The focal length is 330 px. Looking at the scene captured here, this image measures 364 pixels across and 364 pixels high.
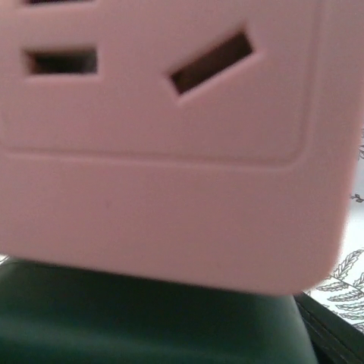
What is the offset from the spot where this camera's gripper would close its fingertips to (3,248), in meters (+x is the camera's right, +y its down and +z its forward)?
(-0.012, -0.027, -0.057)

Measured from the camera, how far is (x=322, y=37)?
0.088ft

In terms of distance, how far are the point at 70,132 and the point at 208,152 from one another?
0.046 feet

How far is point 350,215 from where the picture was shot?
119 mm

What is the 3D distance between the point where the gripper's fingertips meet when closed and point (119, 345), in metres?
0.050

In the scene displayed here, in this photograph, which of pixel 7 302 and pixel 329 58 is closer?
pixel 329 58

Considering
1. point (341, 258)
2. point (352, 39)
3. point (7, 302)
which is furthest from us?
point (341, 258)

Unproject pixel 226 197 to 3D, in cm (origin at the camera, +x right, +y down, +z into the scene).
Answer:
(0.4, 0.1, 3.2)

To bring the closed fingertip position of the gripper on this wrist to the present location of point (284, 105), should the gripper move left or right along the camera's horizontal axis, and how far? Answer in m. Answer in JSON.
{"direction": "right", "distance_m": 0.019}

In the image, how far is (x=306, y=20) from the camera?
2.7cm

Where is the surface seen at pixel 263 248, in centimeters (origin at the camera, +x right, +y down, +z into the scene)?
(0.8, 0.7, 3.3)

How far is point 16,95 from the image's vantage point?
1.24 inches

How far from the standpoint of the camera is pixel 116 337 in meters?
0.047

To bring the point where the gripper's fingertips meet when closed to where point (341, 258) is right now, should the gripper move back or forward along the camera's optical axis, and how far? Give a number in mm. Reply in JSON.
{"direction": "forward", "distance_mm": 29}

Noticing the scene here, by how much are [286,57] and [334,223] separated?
0.051 ft

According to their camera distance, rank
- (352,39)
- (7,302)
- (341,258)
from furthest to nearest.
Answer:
1. (341,258)
2. (7,302)
3. (352,39)

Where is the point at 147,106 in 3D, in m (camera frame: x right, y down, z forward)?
(-0.003, -0.007, 0.030)

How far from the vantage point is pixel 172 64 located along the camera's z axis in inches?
1.10

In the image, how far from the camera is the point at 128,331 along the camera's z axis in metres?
0.048

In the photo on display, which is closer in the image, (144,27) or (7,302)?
(144,27)

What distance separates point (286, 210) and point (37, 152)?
26 millimetres

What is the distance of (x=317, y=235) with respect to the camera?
32 mm

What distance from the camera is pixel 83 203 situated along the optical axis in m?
0.034

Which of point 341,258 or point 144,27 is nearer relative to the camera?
point 144,27
